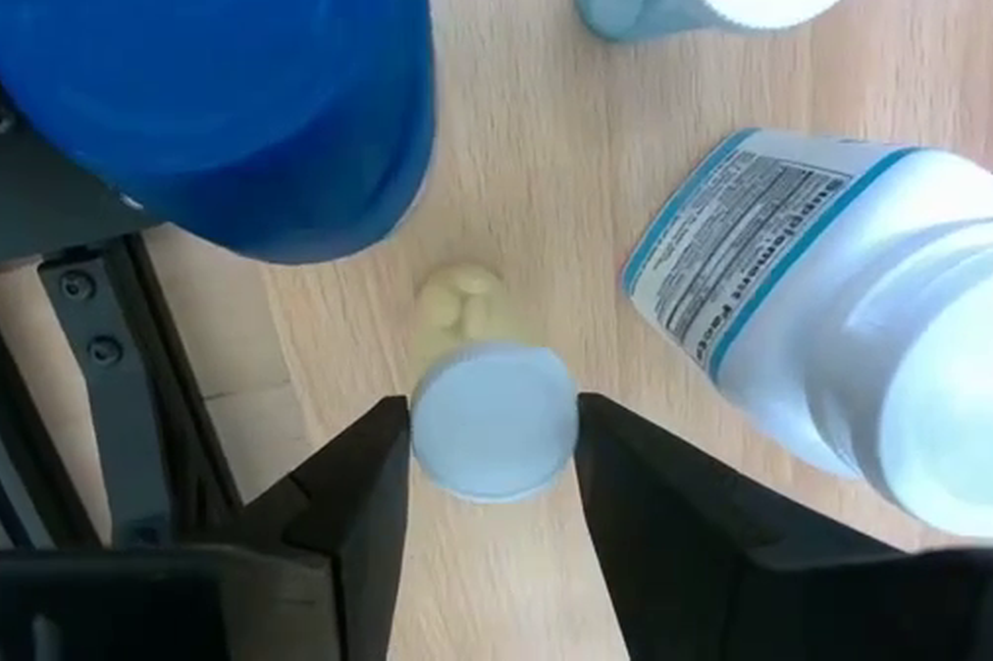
Leave the rightmost of the two items and take the other. Which one gets taken, the blue cap seen at column 222, row 83 or the large white bottle seen at column 868, row 308?
The blue cap

Cropping steadily from the left border, which object starts losing pixels first: the blue cap seen at column 222, row 83 or the small white-capped bottle seen at column 489, row 412?
The blue cap

Would pulling the small white-capped bottle seen at column 489, row 412 toward the large white bottle seen at column 868, row 308 mean dragging it to the left in the image?
No

Raising the minimum range of a depth filter until one of the blue cap seen at column 222, row 83 or the small white-capped bottle seen at column 489, row 412 is dropped, which goes first?
The blue cap

If the photo is rotated 90 degrees clockwise, which ends up farther left: the large white bottle seen at column 868, row 308 or the small white-capped bottle seen at column 489, row 412?
The small white-capped bottle

